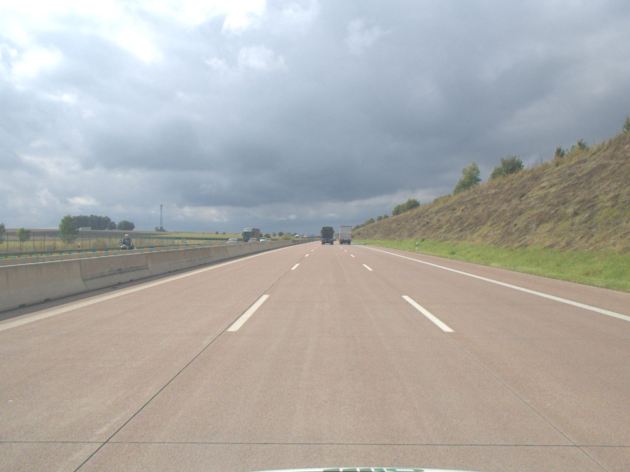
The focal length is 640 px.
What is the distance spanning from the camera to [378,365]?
7540 millimetres

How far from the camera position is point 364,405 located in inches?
227

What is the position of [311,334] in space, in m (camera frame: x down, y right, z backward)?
(1.45, -0.05, -9.83)

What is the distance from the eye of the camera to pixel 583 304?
48.9ft

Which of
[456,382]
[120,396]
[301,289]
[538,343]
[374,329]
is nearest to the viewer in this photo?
[120,396]

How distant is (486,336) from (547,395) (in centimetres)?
359

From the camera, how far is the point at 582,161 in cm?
6103

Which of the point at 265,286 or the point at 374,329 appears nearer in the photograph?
the point at 374,329

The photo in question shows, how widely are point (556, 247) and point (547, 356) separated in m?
31.5

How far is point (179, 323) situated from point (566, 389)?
21.6 feet

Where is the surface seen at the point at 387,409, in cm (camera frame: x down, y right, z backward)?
(146, 64, -557)

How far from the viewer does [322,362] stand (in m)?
7.67

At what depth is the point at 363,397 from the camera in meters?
6.00

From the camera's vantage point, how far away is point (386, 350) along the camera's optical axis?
8.44 m

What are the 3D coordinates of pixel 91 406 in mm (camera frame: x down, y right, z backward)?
(1445, -1980, -5732)

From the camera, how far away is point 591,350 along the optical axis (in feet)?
28.2

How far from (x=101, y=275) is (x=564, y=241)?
2919 centimetres

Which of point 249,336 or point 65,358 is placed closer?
point 65,358

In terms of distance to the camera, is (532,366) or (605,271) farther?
(605,271)

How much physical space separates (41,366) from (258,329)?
12.1ft

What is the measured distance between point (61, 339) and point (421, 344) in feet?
17.0

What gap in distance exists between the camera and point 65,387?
6.49 meters

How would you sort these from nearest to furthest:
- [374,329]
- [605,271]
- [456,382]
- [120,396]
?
[120,396], [456,382], [374,329], [605,271]
